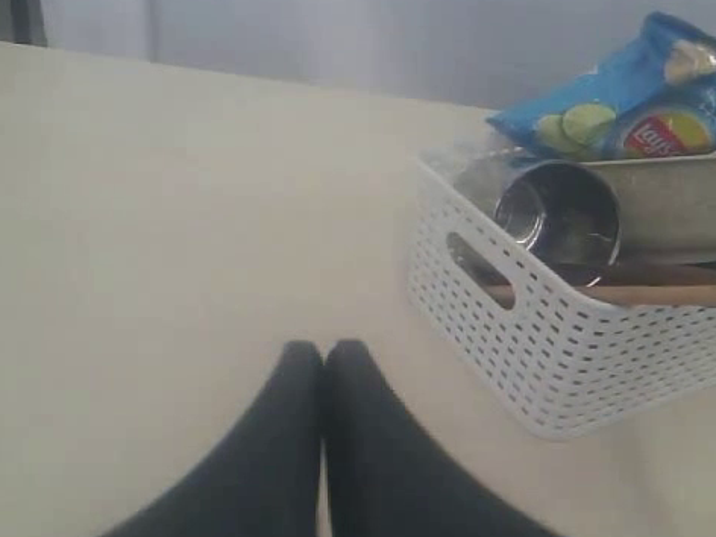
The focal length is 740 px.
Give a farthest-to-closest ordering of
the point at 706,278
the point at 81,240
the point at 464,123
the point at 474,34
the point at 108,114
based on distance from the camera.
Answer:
1. the point at 474,34
2. the point at 464,123
3. the point at 108,114
4. the point at 81,240
5. the point at 706,278

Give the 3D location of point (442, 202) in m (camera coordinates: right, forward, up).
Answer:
(0.044, 0.390, 0.035)

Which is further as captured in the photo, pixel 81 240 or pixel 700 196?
pixel 81 240

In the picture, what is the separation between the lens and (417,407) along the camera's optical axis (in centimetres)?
37.3

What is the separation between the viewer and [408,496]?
0.242ft

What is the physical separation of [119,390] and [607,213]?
0.814 feet

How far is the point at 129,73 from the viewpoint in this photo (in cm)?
64.1

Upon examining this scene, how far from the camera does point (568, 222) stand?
0.37 metres

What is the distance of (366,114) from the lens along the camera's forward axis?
0.66 metres

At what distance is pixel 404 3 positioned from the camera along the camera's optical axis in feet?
2.81

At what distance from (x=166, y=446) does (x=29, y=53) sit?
0.46 metres

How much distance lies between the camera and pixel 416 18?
866 millimetres

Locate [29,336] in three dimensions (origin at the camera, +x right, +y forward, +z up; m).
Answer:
(-0.162, 0.368, -0.033)

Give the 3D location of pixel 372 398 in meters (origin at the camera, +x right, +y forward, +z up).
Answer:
(0.002, 0.097, -0.016)

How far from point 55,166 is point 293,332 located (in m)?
0.22

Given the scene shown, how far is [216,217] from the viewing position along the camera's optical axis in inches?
19.02

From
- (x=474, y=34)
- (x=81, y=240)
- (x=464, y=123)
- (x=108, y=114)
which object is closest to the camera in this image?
(x=81, y=240)

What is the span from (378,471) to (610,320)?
0.843ft

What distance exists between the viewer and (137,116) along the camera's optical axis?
0.58m

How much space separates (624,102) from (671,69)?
0.102ft

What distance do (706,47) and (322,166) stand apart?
27.4 centimetres

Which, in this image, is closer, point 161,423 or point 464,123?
point 161,423
